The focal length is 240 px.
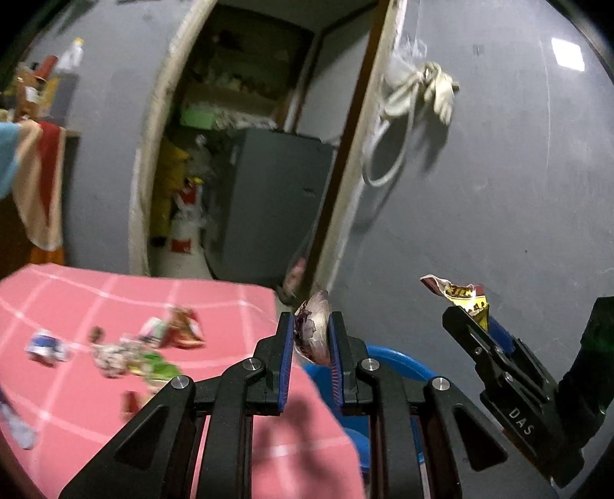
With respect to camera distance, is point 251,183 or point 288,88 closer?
point 251,183

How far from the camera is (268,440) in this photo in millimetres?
143

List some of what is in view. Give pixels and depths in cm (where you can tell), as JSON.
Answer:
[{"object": "hanging rope", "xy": [414, 92]}, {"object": "grey wall", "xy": [498, 191], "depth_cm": 47.3}, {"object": "blue bucket", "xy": [395, 362]}, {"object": "open doorway", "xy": [248, 154], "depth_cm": 94.0}, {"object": "packet", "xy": [461, 296], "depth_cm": 13.9}, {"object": "purplish onion peel", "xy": [315, 330]}]

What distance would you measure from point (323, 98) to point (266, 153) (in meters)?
0.76

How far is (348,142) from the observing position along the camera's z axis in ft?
2.72

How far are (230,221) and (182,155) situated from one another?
0.71 meters

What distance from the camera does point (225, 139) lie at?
1201mm

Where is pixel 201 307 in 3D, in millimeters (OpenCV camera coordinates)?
(-145, 65, 290)

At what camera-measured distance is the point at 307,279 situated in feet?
3.42

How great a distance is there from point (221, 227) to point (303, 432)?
3.611 ft

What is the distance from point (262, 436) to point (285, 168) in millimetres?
1087

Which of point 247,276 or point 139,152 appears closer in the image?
point 139,152

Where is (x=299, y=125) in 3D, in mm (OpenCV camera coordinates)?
(-72, -1025, 1611)

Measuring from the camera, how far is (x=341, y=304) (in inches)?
41.32

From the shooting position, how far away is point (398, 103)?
61.7cm

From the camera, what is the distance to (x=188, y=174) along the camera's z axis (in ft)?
4.63

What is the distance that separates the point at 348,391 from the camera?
0.217 feet

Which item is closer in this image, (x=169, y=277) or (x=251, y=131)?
(x=251, y=131)
